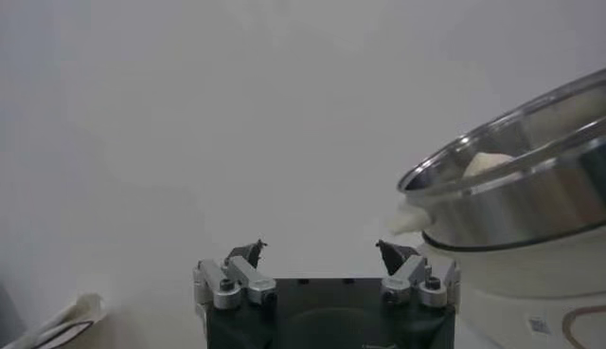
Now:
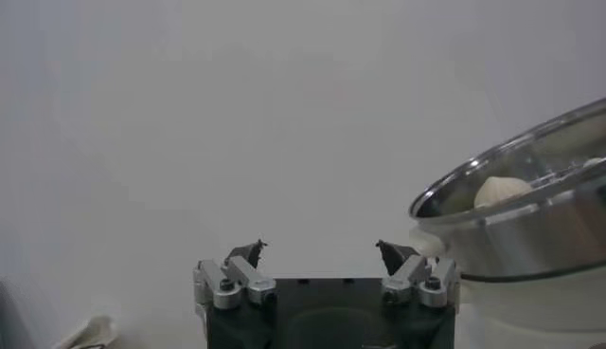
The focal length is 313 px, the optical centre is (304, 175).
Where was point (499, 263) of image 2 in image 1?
[484, 232]
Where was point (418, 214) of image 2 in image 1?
[406, 188]
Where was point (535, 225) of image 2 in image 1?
[519, 193]
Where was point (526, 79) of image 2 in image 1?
[518, 57]
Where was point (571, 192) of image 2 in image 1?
[554, 159]
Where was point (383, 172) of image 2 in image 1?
[373, 150]
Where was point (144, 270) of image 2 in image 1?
[133, 249]
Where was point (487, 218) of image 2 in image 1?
[472, 188]
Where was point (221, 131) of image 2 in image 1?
[209, 108]
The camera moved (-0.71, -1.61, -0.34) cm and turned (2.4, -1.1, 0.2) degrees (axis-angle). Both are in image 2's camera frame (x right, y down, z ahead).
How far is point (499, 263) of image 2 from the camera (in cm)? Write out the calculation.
In image 1: (484, 232)
Lens distortion: small
With the camera's turn undone = (484, 232) rotated by (-2.4, 1.1, -0.2) degrees = (494, 246)
Disparity in y = 246 − 263 = -17 px
Pixels from centre = 246 − 175 = 71 px
Depth = (focal length × move down − pixels from centre × move ahead) / disparity = (313 × (-1.61) − 71 × (-0.34)) / (-17) = (-503.93 − (-24.14)) / (-17) = -479.79 / (-17) = 28.2 cm
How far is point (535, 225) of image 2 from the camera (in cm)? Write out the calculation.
In image 1: (519, 193)
Lens distortion: small
With the camera's turn undone = (519, 193) rotated by (-2.4, 1.1, -0.2) degrees = (529, 206)
Disparity in y = 206 − 225 = -19 px
Pixels from centre = 206 − 175 = 31 px
Depth = (focal length × move down − pixels from centre × move ahead) / disparity = (313 × (-1.61) − 31 × (-0.34)) / (-19) = (-503.93 − (-10.54)) / (-19) = -493.39 / (-19) = 26.0 cm
